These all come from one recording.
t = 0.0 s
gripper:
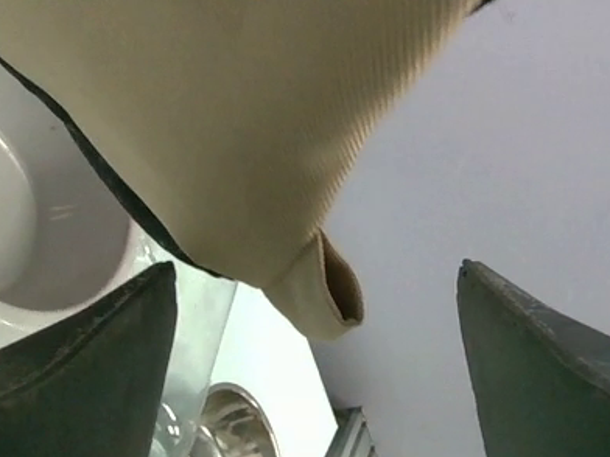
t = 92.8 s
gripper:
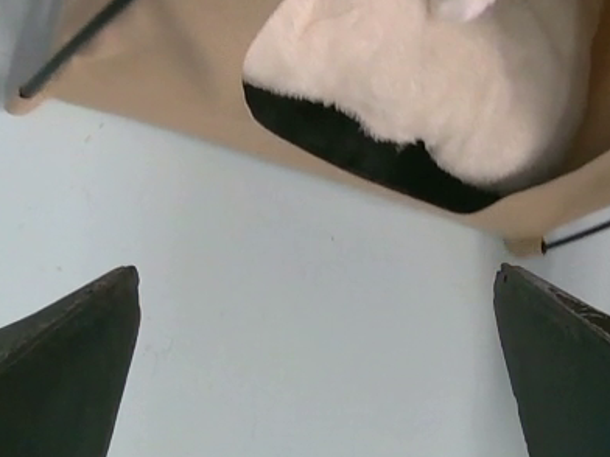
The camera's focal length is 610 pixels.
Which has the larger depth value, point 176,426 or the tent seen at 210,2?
point 176,426
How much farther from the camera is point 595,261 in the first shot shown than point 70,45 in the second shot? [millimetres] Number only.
299
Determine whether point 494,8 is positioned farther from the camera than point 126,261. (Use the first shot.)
Yep
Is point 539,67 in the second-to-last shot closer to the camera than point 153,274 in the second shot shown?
Nope
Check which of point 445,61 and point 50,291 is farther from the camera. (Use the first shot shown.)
point 445,61
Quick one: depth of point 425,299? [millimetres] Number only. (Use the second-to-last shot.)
615
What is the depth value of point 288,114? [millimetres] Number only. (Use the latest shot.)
367
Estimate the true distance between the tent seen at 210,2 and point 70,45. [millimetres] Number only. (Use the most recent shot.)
66
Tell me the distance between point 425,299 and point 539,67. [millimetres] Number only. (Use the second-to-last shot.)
248
